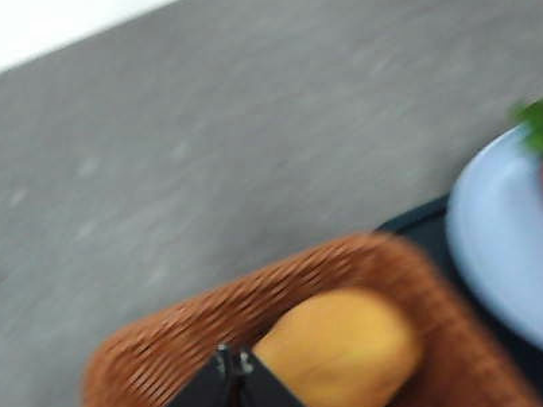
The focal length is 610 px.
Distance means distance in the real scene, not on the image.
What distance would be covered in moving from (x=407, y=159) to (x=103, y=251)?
23.9 centimetres

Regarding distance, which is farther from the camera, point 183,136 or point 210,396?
point 183,136

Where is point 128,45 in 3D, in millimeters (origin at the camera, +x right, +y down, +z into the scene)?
(-147, -162, 634)

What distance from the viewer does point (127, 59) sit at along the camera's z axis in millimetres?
616

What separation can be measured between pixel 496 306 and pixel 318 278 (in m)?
0.100

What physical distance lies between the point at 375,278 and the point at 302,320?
5.7 centimetres

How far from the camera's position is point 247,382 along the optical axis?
111 millimetres

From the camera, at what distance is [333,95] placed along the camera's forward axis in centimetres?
52.6

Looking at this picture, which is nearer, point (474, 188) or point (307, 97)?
point (474, 188)

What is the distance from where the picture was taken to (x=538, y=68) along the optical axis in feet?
1.651

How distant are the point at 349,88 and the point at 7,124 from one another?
0.326 m

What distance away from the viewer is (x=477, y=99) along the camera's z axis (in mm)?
493

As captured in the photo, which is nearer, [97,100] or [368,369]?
[368,369]

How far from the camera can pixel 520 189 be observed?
0.425 m

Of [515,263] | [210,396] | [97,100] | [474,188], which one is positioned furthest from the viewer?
[97,100]

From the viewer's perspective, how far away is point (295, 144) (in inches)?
19.50

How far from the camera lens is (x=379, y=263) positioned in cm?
34.1

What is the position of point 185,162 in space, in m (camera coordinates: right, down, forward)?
(-0.071, -0.034, 0.506)

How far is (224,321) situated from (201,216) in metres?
0.137

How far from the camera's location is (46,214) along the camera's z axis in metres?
0.496

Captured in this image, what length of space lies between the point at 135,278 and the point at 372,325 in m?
0.199

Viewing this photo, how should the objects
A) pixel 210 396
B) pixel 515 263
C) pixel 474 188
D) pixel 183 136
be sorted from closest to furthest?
1. pixel 210 396
2. pixel 515 263
3. pixel 474 188
4. pixel 183 136

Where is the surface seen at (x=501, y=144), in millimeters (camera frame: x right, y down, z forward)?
(158, -40, 436)
